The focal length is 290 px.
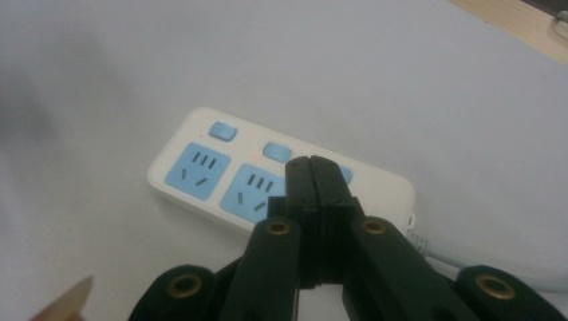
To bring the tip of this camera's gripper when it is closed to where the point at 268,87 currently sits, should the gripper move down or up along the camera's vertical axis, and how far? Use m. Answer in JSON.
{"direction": "up", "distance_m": 0.072}

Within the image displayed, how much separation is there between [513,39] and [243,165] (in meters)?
0.296

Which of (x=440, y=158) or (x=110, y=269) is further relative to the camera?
(x=440, y=158)

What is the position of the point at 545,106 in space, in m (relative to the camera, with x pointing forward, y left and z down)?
(0.247, -0.225, -0.046)

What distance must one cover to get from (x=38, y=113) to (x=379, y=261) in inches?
12.29

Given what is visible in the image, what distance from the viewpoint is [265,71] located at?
27.1 cm

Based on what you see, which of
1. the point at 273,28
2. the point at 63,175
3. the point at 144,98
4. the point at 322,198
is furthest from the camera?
the point at 273,28

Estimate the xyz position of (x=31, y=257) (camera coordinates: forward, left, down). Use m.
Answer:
(0.197, 0.172, 0.066)

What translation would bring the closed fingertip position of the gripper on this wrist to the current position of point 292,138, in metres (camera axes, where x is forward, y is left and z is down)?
(0.090, 0.002, -0.022)

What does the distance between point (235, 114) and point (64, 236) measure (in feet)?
0.501

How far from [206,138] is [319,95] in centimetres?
10.9

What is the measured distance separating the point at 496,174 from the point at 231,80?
230mm

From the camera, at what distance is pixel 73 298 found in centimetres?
18.4

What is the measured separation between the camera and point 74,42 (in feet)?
0.971

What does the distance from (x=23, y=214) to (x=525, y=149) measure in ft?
1.266

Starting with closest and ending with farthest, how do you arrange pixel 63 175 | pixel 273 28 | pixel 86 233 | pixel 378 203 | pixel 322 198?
1. pixel 322 198
2. pixel 378 203
3. pixel 86 233
4. pixel 63 175
5. pixel 273 28

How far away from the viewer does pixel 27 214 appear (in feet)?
0.695

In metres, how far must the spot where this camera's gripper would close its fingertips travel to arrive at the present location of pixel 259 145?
0.093

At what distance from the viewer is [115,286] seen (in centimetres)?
18.7

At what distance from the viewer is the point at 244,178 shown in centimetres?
18.8

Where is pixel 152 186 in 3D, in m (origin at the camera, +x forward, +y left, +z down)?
(0.190, 0.086, 0.017)

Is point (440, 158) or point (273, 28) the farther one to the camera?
point (273, 28)

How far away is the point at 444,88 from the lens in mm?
258

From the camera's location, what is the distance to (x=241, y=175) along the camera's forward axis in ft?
0.619

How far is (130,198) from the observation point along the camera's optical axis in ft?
0.707

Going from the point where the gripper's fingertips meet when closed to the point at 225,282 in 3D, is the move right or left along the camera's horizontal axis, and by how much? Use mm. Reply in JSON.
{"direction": "left", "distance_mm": 21}
